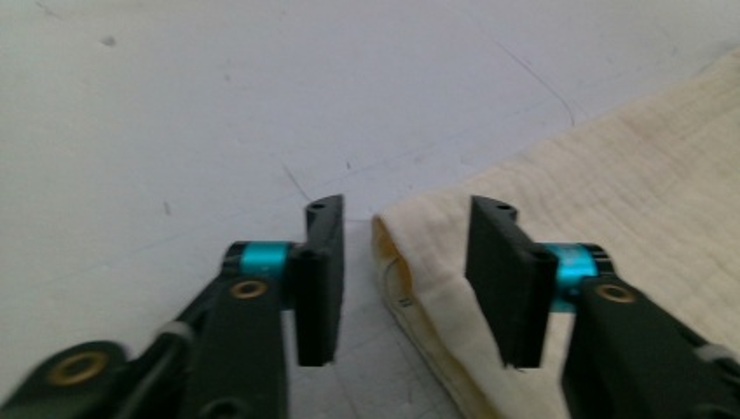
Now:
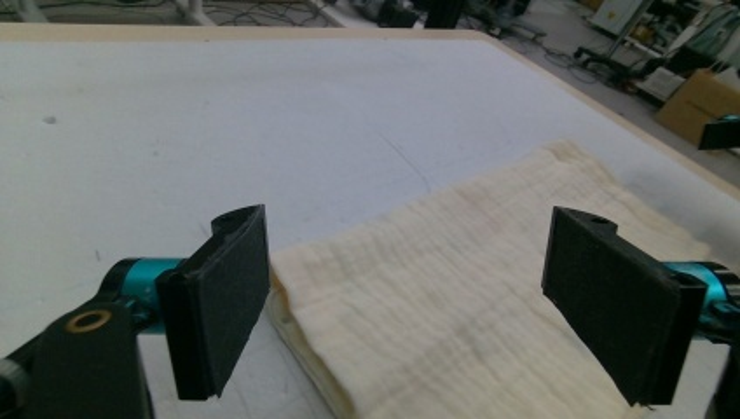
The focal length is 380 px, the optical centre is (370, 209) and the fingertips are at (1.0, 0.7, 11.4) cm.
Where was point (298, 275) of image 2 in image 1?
[420, 242]
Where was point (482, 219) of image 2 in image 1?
[662, 159]
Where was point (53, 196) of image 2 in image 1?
[115, 134]
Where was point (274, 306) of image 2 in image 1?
[390, 283]
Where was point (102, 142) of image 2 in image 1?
[165, 65]
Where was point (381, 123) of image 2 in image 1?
[503, 32]
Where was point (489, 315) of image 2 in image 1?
[693, 301]
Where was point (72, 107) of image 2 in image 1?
[131, 24]
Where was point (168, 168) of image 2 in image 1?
[242, 96]
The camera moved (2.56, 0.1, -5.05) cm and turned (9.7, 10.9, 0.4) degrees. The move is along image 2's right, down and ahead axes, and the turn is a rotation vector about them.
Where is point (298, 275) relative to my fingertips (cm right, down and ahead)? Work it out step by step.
Same point in image 1: (420, 242)
Lens distortion: small
With the camera's turn undone = (420, 242) rotated by (-9.7, -10.9, -0.4) degrees = (348, 308)
Shift in x = 348 - 298 = 50 px
Pixels from centre = 348 - 370 = -22 px
Depth = (focal length * move right - pixels from centre * move ahead) / shift = (380 * 2.56 - (-22) * (-5.05)) / 50 = (972.8 - 111.1) / 50 = 861.7 / 50 = 17.2 cm
Right of the camera = (x - centre x) * depth / focal length = (298 - 370) * 17.2 / 380 = -3.3 cm
Down from the camera = (y - centre y) * depth / focal length = (275 - 209) * 17.2 / 380 = 3.0 cm
From the fingertips = (right, down, depth) - fingertips = (-3.3, 3.0, 17.2) - (1.0, 0.7, 11.4) = (-4.3, 2.3, 5.8) cm
Between the fingers? no
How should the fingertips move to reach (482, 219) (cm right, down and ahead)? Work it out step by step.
Same point in image 1: (662, 159)
Lens distortion: small
With the camera's turn undone = (662, 159) rotated by (-9.7, -10.9, -0.4) degrees = (559, 224)
Shift in x = 559 - 482 = 77 px
Pixels from centre = 559 - 370 = 189 px
Depth = (focal length * move right - pixels from centre * move ahead) / shift = (380 * 2.56 - 189 * (-5.05)) / 77 = (972.8 - (-954.45)) / 77 = 1927.25 / 77 = 25.0 cm
Right of the camera = (x - centre x) * depth / focal length = (482 - 370) * 25.0 / 380 = 7.4 cm
Down from the camera = (y - centre y) * depth / focal length = (219 - 209) * 25.0 / 380 = 0.7 cm
From the fingertips = (right, down, depth) - fingertips = (7.4, 0.7, 25.0) - (1.0, 0.7, 11.4) = (6.4, 0.0, 13.6) cm
Between the fingers? no
